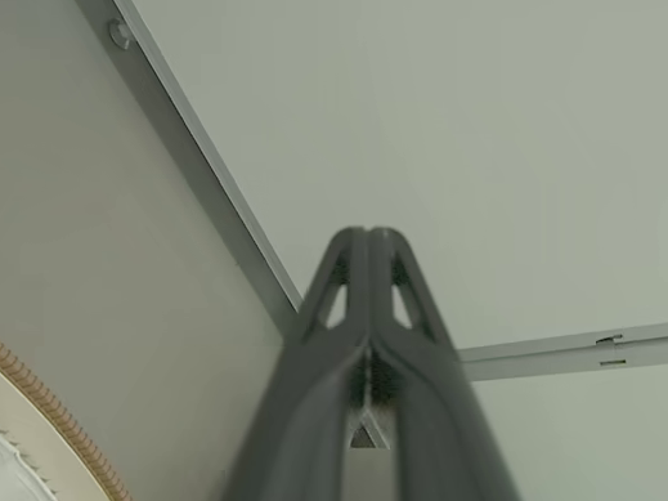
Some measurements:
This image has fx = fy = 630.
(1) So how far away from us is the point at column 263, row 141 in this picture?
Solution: About 0.758 m from the camera.
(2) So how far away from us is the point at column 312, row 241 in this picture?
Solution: About 0.846 m from the camera.
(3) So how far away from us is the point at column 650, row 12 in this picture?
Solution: About 0.564 m from the camera.
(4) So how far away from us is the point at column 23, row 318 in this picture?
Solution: About 0.590 m from the camera.
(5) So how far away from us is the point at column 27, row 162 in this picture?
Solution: About 0.621 m from the camera.
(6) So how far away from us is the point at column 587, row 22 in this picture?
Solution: About 0.587 m from the camera.
